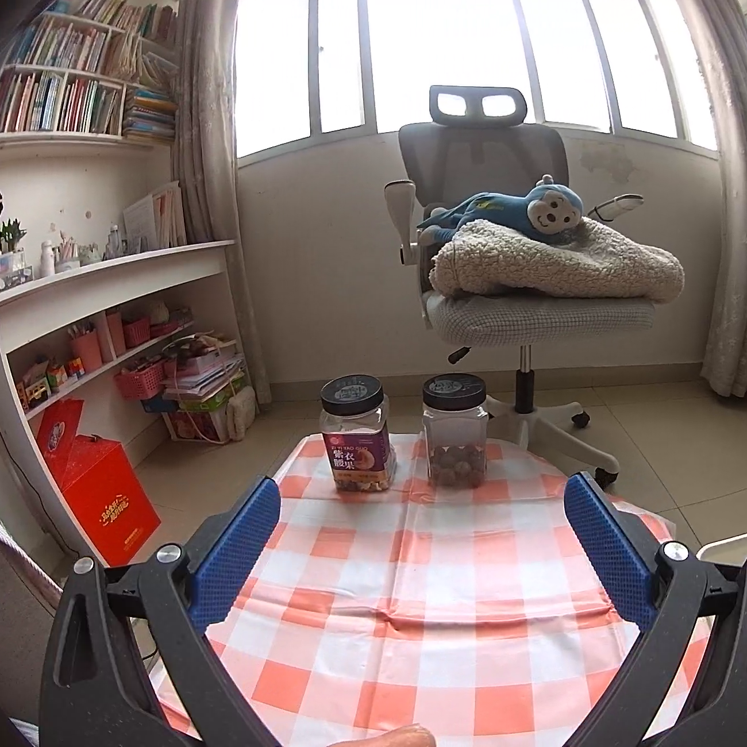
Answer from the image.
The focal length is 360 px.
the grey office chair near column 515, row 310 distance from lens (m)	0.576
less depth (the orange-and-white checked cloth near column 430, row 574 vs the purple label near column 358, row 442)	orange-and-white checked cloth
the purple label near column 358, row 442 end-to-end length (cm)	9.7
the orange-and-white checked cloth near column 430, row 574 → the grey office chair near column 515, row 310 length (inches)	16.9
